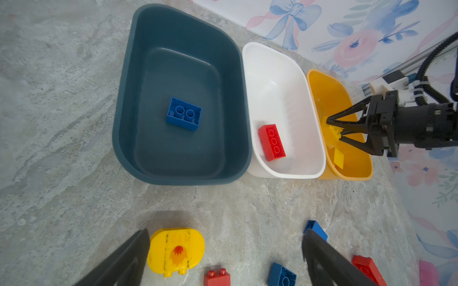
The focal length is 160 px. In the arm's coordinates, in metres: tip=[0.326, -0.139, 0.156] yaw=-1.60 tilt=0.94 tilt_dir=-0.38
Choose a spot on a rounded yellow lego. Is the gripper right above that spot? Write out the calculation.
Rounded yellow lego: pixel (177, 245)
Spot straight below the gripper: (183, 229)
Gap right in the picture ≈ -0.005 m
Gap up in the picture ≈ -0.016 m
Picture right, in the arm's axes = (cos(yaw), sin(yaw)) = (cos(-1.60), sin(-1.60)) = (-0.029, -1.000)
Picture up, in the arm's axes = (-sin(yaw), cos(yaw)) = (1.000, -0.029)
Move = gap right × picture right + gap up × picture up = -0.005 × (-0.029, -1.000) + (-0.016) × (1.000, -0.029) = (-0.016, 0.005) m
Goal = tip + move = (0.326, -0.139) + (-0.016, 0.005) = (0.310, -0.134) m
Distance to move = √((-0.016)² + 0.005²) = 0.017 m
Lined up (within 0.02 m)? 0.017 < 0.02, so yes
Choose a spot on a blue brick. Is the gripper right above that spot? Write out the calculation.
Blue brick: pixel (183, 114)
Spot straight below the gripper: (183, 229)
Gap right in the picture ≈ -0.011 m
Gap up in the picture ≈ 0.148 m
Picture right, in the arm's axes = (cos(yaw), sin(yaw)) = (cos(-1.60), sin(-1.60)) = (-0.029, -1.000)
Picture up, in the arm's axes = (-sin(yaw), cos(yaw)) = (1.000, -0.029)
Move = gap right × picture right + gap up × picture up = -0.011 × (-0.029, -1.000) + 0.148 × (1.000, -0.029) = (0.148, 0.007) m
Goal = tip + move = (0.326, -0.139) + (0.148, 0.007) = (0.474, -0.132) m
Distance to move = √(0.148² + 0.007²) = 0.148 m
Lined up (within 0.02 m)? 0.148 ≥ 0.02, so no
